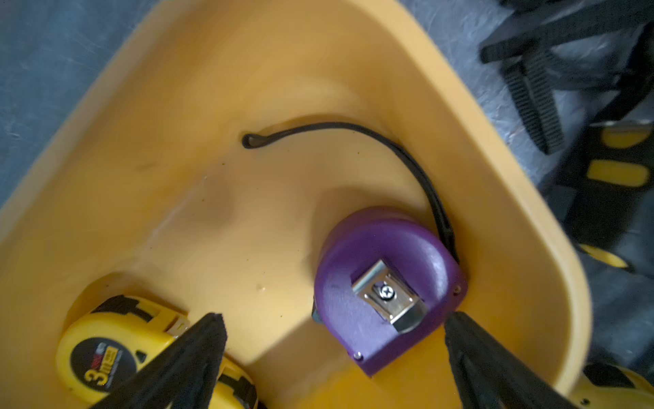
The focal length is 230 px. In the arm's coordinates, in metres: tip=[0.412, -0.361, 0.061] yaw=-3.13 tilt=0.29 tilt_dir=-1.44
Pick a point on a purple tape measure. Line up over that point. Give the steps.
Purple tape measure: pixel (382, 283)
Spot straight below the gripper: (329, 306)
Offset right in the picture ≈ 0.023 m
Offset up in the picture ≈ 0.015 m
Picture right, in the arm's axes = (cos(yaw), sin(yaw)) = (cos(-3.13), sin(-3.13)) = (-1.000, -0.012)
Picture up, in the arm's axes = (-sin(yaw), cos(yaw)) = (0.012, -1.000)
Move = offset right * picture right + offset up * picture up = 0.023 * (-1.000, -0.012) + 0.015 * (0.012, -1.000) = (-0.023, -0.015) m
New position = tip + move = (0.412, -0.361) + (-0.023, -0.015) = (0.389, -0.376) m
Length of the move = sqrt((-0.023)^2 + (-0.015)^2) = 0.027 m
Lined up already (within 0.02 m)? 0.027 >= 0.02, so no
